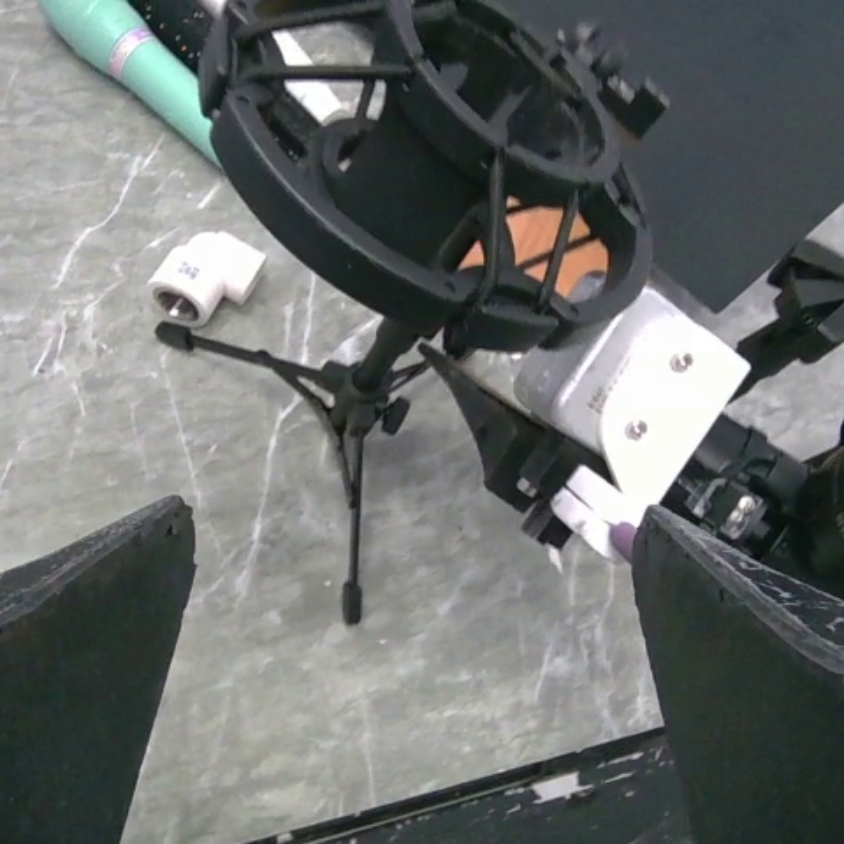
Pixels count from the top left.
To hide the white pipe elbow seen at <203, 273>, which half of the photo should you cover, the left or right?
left
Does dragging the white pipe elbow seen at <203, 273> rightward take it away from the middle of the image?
no
